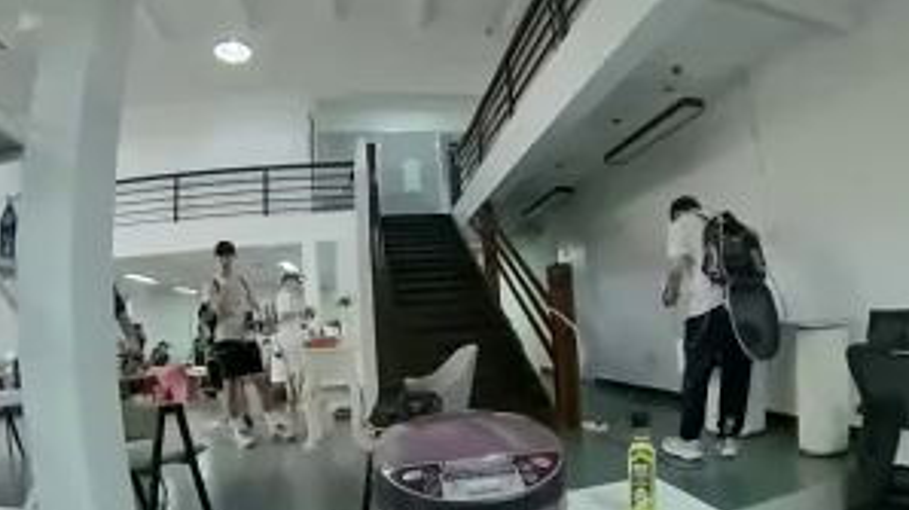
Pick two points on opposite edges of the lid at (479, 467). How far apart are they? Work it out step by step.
True size ≈ 21.9 cm
Opposite edges: (376, 467), (562, 467)
Apparent size = 562 - 376 = 186 px
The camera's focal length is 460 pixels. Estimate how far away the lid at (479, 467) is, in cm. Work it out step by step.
Distance from the camera = focal length × true size / apparent size = 460 × 21.9 / 186 = 54.2 cm
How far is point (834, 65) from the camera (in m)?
2.078
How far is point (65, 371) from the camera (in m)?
1.078
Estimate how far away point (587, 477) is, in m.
2.457
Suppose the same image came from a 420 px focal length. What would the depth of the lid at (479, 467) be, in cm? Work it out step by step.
Distance from the camera = focal length × true size / apparent size = 420 × 21.9 / 186 = 49.5 cm
